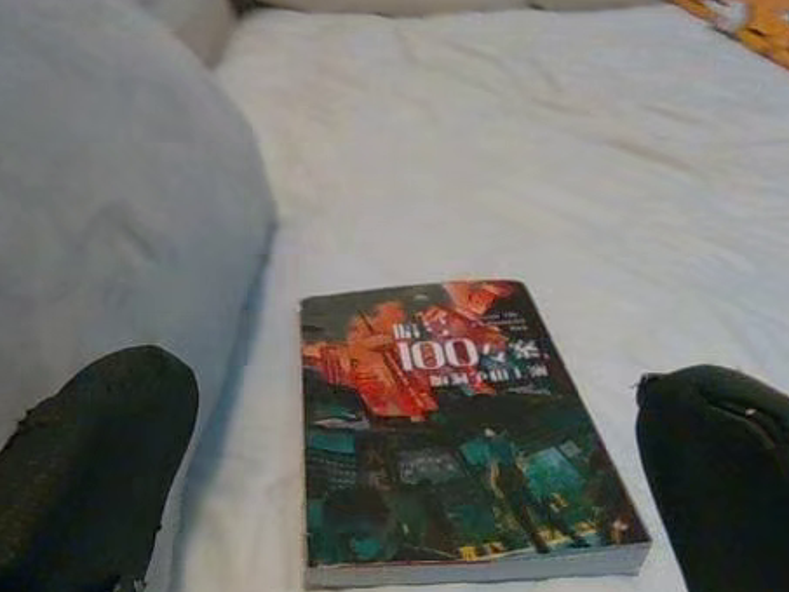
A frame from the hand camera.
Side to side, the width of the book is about 0.141 m.
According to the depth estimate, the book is 0.336 m from the camera.
